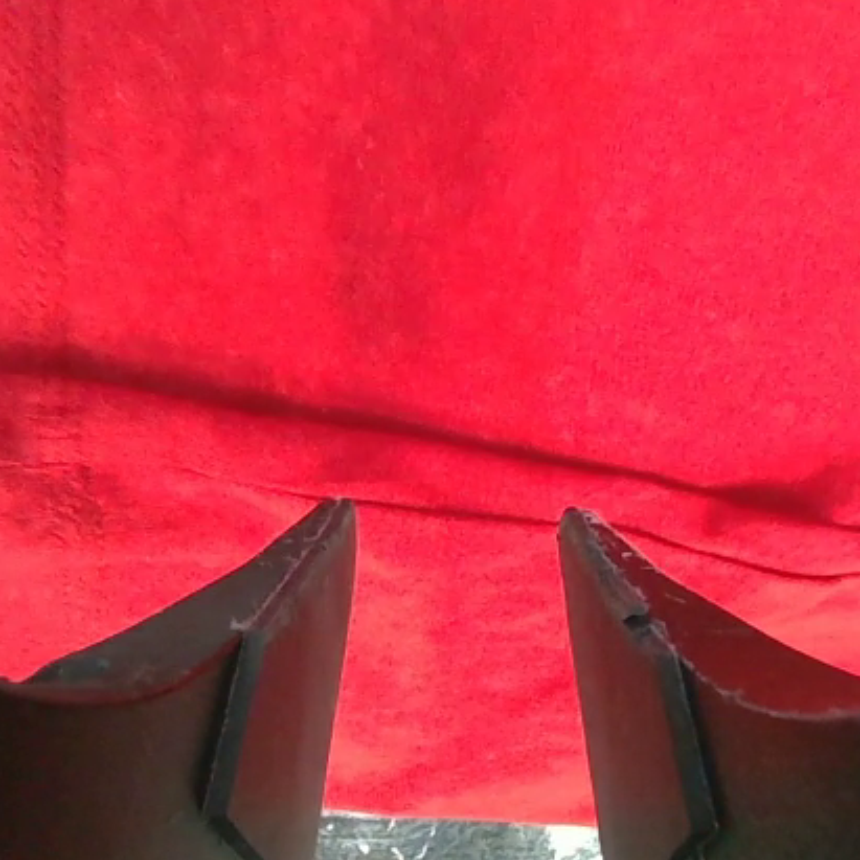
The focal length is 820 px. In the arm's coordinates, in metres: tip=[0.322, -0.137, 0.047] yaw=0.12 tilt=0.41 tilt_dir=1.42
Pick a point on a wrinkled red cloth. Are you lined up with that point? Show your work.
Wrinkled red cloth: at (712, 233)
Going straight down, the gripper lands at: (442, 451)
Offset right in the picture ~ 0.053 m
Offset up in the picture ~ 0.046 m
Picture right, in the arm's axes = (cos(yaw), sin(yaw)) = (cos(0.12), sin(0.12)) = (0.993, 0.120)
Picture up, in the arm's axes = (-sin(yaw), cos(yaw)) = (-0.120, 0.993)
Move = offset right * picture right + offset up * picture up = 0.053 * (0.993, 0.120) + 0.046 * (-0.120, 0.993) = (0.047, 0.052) m
Goal = tip + move = (0.322, -0.137) + (0.047, 0.052) = (0.369, -0.085) m
Length of the move = sqrt(0.047**2 + 0.052**2) = 0.070 m
Lined up (within 0.02 m)? 0.070 >= 0.02, so no
